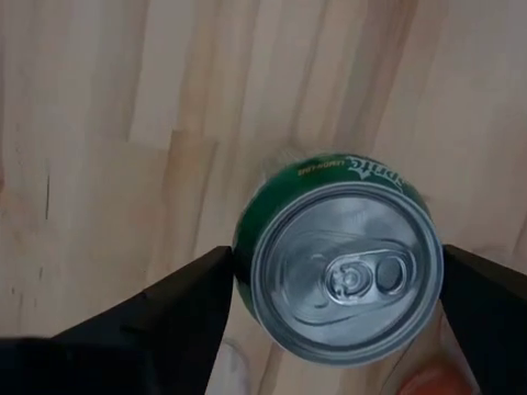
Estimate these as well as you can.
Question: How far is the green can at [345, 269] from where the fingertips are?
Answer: About 1.3 cm.

